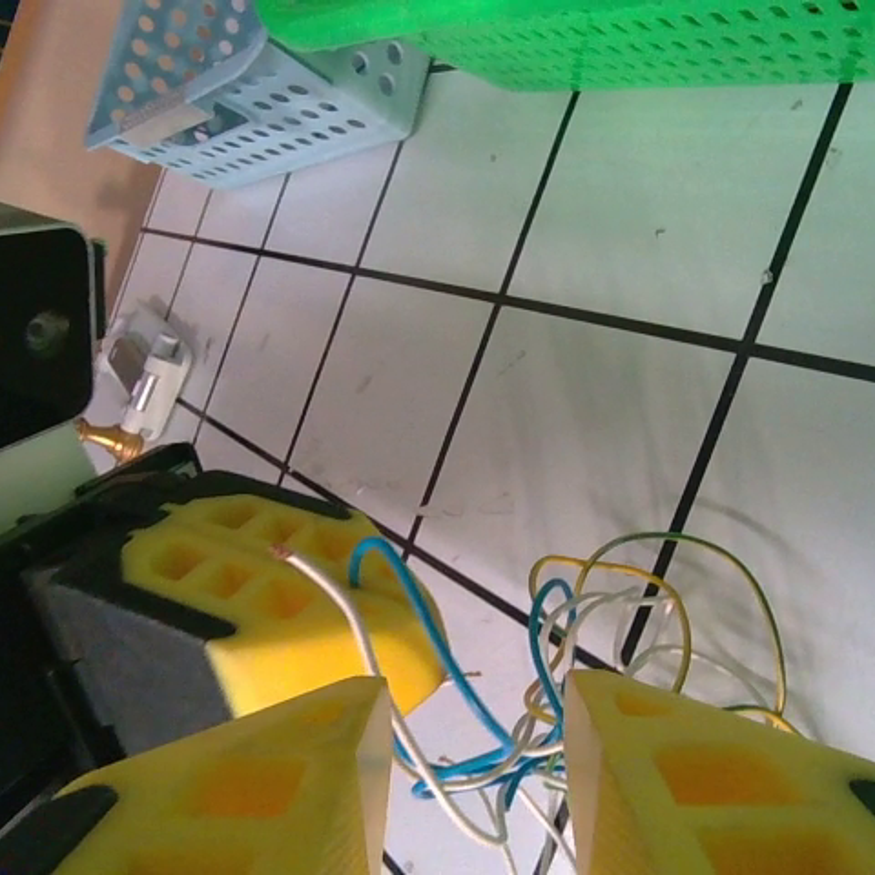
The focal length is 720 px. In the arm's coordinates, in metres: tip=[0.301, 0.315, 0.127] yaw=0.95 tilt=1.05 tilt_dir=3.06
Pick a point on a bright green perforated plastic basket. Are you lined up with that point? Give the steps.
Bright green perforated plastic basket: pixel (522, 44)
Where the gripper would land if lowered vertically: (794, 712)
Error right in the picture: about -0.026 m
Error up in the picture: about 0.189 m
Picture right, in the arm's axes = (cos(yaw), sin(yaw)) = (cos(0.95), sin(0.95)) = (0.582, 0.813)
Picture up, in the arm's axes = (-sin(yaw), cos(yaw)) = (-0.813, 0.582)
Move = error right * picture right + error up * picture up = -0.026 * (0.582, 0.813) + 0.189 * (-0.813, 0.582) = (-0.169, 0.089) m
New position = tip + move = (0.301, 0.315) + (-0.169, 0.089) = (0.132, 0.404) m
Length of the move = sqrt((-0.169)^2 + 0.089^2) = 0.191 m
Lined up (within 0.02 m)? 0.191 >= 0.02, so no
